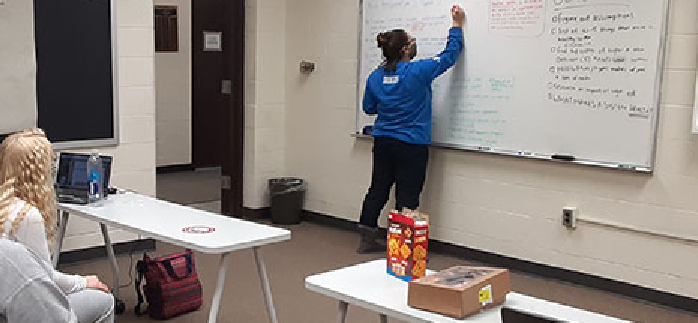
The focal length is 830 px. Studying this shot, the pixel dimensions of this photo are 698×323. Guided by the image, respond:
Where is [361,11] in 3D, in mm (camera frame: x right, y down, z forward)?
(81, -1074, 5996)

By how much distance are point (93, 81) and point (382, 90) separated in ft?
6.04

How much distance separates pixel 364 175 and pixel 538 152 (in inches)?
60.3

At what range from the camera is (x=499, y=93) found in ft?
16.9

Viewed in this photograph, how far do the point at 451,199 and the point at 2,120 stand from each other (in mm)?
2876

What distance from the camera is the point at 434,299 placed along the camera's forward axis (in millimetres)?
2319

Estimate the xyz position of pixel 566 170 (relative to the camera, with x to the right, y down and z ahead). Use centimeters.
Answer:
(126, 5, 494)

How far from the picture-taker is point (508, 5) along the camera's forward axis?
5092 mm

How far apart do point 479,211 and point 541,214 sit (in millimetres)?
452

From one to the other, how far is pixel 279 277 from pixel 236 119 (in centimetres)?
196

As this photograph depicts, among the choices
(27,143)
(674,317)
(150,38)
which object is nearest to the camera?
(27,143)

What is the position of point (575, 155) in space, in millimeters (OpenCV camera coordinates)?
(1286, -32, 4860)

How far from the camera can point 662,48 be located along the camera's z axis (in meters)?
4.47

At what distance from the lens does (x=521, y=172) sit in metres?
5.16

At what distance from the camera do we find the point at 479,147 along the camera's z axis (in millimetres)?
5318

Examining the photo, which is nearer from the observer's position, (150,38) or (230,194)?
(150,38)

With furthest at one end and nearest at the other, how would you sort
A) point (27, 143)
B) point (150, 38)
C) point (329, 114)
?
point (329, 114), point (150, 38), point (27, 143)

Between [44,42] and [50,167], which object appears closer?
[50,167]

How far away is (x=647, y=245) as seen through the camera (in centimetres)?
466

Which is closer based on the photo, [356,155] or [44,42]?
[44,42]

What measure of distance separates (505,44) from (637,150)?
102 centimetres

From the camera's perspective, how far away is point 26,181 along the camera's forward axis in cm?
288

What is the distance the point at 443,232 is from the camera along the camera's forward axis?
18.5 feet
